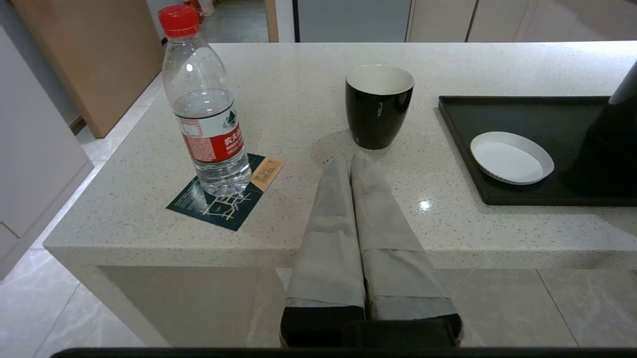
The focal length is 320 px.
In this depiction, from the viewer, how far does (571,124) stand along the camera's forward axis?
509 mm

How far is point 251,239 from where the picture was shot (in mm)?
353

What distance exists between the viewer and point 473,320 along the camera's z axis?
111.2 cm

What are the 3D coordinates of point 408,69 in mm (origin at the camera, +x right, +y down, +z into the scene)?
(185, -235, 666)

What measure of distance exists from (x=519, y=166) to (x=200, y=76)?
0.409 meters

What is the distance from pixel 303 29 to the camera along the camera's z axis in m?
1.774

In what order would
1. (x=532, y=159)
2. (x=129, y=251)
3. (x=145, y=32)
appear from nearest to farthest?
(x=129, y=251), (x=532, y=159), (x=145, y=32)

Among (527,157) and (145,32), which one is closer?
(527,157)

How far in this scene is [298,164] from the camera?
446 mm

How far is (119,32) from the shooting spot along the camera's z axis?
1.916 m

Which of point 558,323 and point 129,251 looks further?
point 558,323

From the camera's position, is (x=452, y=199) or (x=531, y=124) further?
(x=531, y=124)

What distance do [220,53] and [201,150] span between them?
1.584ft

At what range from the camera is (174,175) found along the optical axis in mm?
424

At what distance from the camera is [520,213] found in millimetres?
382

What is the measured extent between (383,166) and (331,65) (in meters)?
0.335

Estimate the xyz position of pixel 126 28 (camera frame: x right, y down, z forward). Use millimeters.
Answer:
(-1185, -963, 1994)

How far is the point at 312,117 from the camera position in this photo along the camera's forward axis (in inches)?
21.07

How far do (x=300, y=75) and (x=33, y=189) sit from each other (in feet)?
3.962

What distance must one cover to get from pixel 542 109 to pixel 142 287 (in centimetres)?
68.0

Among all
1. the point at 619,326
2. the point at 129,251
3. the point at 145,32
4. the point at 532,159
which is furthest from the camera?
the point at 145,32

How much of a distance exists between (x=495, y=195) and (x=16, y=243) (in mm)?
1509

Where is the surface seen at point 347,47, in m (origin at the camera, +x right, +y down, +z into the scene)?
(0.068, -0.318, 0.757)
